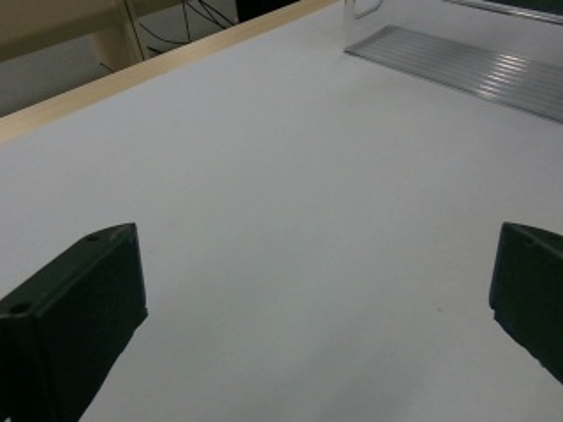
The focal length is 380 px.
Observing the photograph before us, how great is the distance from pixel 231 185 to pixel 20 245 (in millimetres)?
142

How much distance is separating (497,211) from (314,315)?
145 mm

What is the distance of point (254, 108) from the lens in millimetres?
359

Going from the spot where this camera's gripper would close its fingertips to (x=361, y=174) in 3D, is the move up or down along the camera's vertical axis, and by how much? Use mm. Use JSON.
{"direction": "up", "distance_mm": 34}

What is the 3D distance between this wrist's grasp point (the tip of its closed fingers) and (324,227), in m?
0.134

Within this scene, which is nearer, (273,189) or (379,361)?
(379,361)

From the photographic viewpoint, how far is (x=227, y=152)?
1.020ft

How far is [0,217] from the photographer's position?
268 millimetres

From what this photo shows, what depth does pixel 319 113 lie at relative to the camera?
0.347m

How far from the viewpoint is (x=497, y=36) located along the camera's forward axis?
1.416ft

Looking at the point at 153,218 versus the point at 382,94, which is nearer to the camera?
the point at 153,218

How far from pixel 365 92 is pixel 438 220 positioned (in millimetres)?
176

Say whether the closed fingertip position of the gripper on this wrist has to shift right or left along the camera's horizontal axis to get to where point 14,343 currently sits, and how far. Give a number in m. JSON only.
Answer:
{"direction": "left", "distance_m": 0.052}

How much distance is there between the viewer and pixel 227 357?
7.38 inches

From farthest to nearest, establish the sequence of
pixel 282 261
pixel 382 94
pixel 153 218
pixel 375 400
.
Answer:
pixel 382 94, pixel 153 218, pixel 282 261, pixel 375 400

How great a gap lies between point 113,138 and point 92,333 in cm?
29.7

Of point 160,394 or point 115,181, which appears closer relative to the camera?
point 160,394

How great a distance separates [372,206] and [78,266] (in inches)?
8.34

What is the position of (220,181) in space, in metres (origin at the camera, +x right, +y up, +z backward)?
(-0.045, 0.021, -0.285)

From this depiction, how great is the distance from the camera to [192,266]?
229mm

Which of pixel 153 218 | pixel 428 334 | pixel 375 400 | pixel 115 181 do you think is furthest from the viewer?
pixel 115 181

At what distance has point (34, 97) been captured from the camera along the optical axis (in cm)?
185.5

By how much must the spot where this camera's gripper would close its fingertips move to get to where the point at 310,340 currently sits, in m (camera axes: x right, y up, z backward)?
(0.003, -0.057, -0.078)

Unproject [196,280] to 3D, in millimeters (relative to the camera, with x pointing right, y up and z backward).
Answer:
(-49, -40, -222)

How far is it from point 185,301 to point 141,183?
0.115 meters

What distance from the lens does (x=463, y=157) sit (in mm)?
292

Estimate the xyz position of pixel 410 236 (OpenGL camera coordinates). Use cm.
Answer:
(8.1, -1.6, -23.8)
